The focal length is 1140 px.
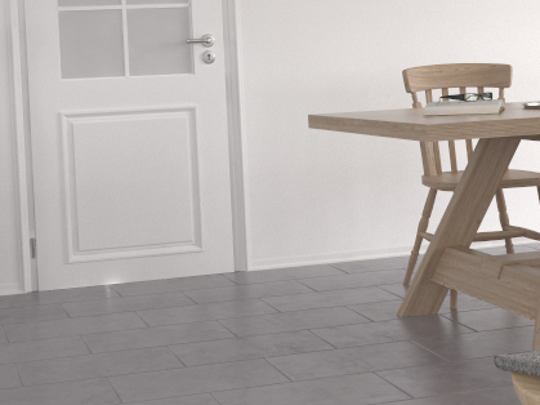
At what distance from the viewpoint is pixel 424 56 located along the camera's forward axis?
5418 mm

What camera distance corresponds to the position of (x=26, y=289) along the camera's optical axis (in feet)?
16.3

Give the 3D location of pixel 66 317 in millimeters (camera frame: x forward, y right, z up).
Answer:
(4438, -781, -438)

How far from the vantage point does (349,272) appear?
5.11m

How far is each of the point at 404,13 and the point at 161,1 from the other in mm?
1165

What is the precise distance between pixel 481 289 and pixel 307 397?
0.84 meters

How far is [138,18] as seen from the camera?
503cm

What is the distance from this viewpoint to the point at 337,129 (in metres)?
3.79

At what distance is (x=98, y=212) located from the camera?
5042mm

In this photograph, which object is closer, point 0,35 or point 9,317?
point 9,317

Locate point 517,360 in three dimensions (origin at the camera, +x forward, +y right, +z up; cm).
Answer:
(165, 35, -22)

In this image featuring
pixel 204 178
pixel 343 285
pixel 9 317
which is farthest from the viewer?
pixel 204 178

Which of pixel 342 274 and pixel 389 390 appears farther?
pixel 342 274

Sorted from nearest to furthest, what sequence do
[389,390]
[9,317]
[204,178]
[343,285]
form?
1. [389,390]
2. [9,317]
3. [343,285]
4. [204,178]

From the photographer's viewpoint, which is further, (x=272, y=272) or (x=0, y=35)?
(x=272, y=272)

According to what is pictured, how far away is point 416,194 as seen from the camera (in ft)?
18.0

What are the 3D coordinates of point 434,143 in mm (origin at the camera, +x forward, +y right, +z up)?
(4676, 673, 241)

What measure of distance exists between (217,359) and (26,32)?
1.90 metres

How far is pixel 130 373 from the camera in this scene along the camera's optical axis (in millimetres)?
3593

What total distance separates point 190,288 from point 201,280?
6.8 inches

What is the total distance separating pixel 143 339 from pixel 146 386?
1.93ft

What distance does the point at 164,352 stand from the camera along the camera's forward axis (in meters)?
3.83

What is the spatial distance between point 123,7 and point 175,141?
2.10ft
